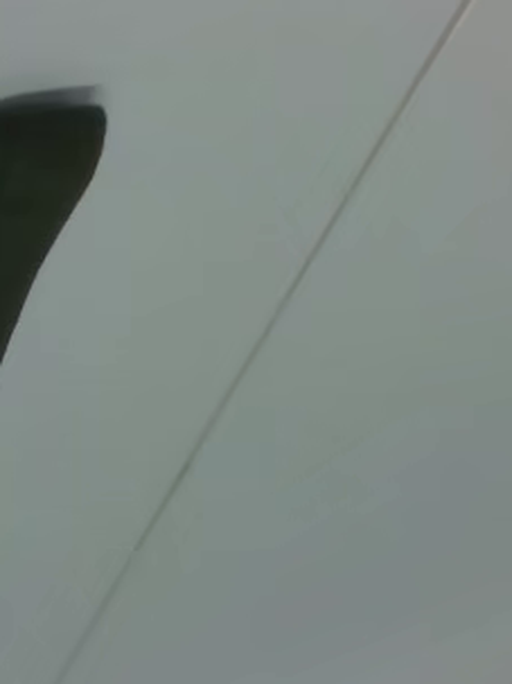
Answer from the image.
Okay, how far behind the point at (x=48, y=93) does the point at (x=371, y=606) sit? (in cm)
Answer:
Looks like 32.1 centimeters.
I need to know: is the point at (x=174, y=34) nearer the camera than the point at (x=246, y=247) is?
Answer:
yes
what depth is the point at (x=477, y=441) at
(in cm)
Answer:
I'd estimate 52.0 centimeters.
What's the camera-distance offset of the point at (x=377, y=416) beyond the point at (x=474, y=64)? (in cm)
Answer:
By about 10.9 centimeters.
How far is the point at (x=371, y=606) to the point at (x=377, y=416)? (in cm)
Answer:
I get 14.8 centimeters.
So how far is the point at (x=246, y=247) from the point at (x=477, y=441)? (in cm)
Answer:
Approximately 21.7 centimeters.
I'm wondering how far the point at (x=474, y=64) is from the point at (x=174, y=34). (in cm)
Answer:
10.4 centimeters
